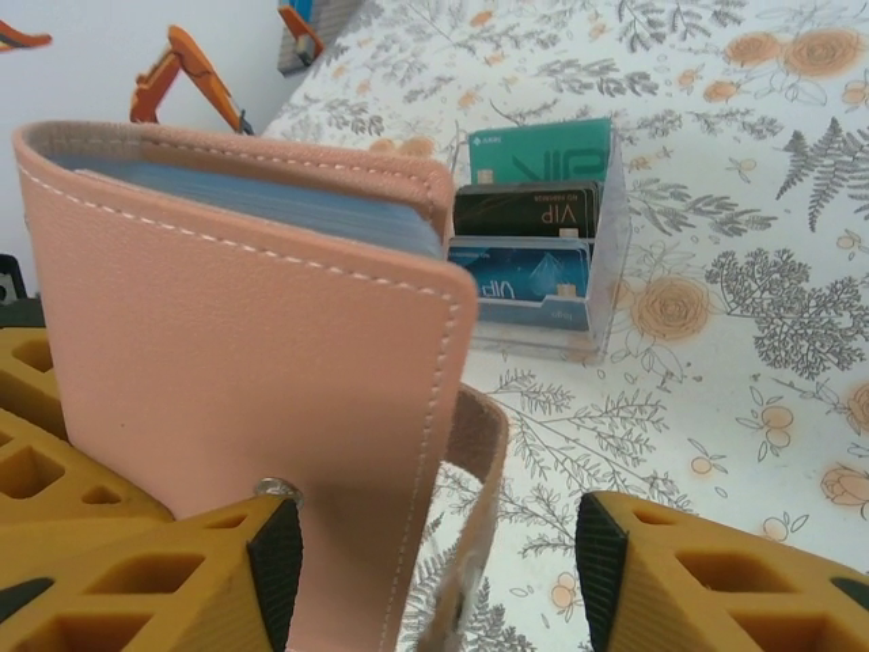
> Say whether the arm needs to shift left or right to align with the credit card at <557, 209>.
I'm going with right.
> Work out how far left or right the card holder at <234, 347> is from the claw. In inches, please.
Approximately 1.2 inches left.
> Determine the axial distance between the fingertips and the credit card at <557, 209>. In inches, please.
About 9.1 inches, forward only.
> Based on the hand-eye camera, up or down to aim at the card holder at <234, 347>?
Go up to aim at the card holder at <234, 347>.
> Find the depth of the card holder at <234, 347>. In inches, please.
The camera is 3.2 inches from the card holder at <234, 347>.
